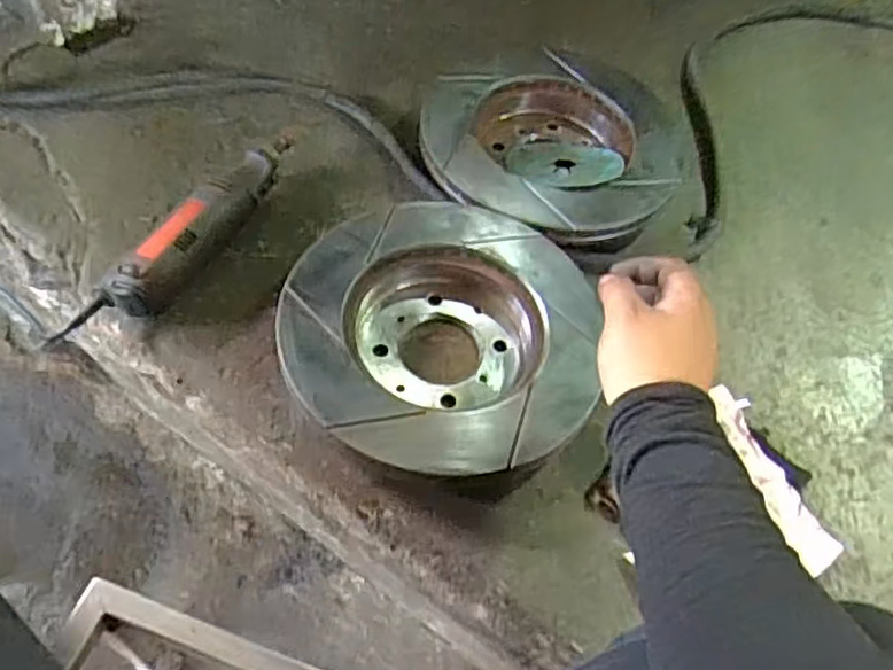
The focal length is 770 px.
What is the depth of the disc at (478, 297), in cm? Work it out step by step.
Edges: (274, 332), (600, 332)
Actual size ≈ 26.3 cm
Size in pixels = 600 - 274 = 326 px
Depth = focal length * actual size / size in pixels = 770 * 26.3 / 326 = 62.1 cm
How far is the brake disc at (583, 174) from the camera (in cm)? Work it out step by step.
Edges: (419, 148), (691, 148)
Actual size ≈ 27.1 cm
Size in pixels = 691 - 419 = 272 px
Depth = focal length * actual size / size in pixels = 770 * 27.1 / 272 = 76.7 cm
